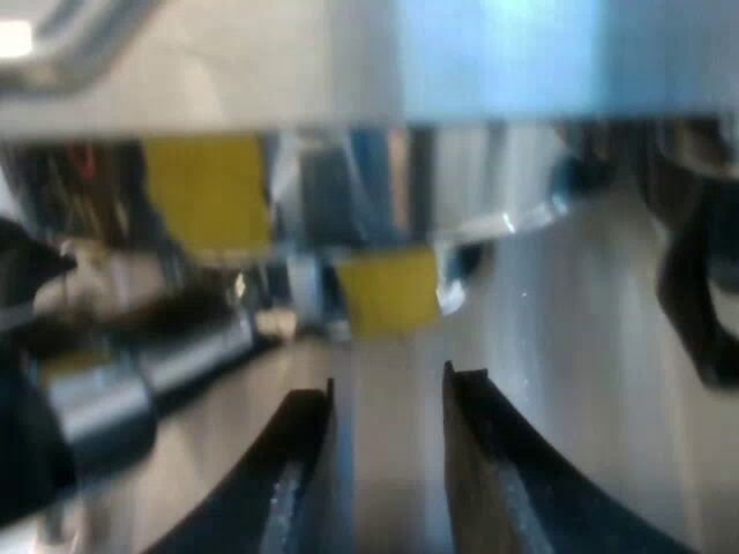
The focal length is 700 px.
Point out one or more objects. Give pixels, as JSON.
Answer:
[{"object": "metal cylinder", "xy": [173, 358]}]

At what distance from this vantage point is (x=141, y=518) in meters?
0.219

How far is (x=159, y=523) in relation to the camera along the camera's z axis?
219 millimetres
